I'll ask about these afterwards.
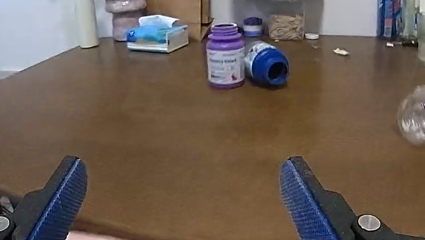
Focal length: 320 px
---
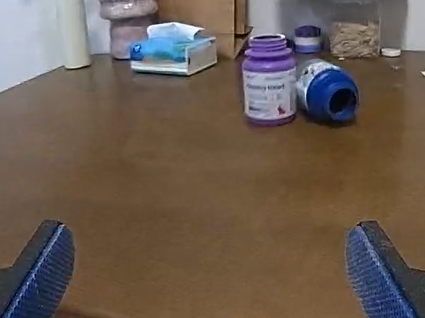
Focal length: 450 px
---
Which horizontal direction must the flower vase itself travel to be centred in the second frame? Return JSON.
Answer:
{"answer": "right"}
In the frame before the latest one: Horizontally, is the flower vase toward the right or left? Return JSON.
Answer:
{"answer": "left"}
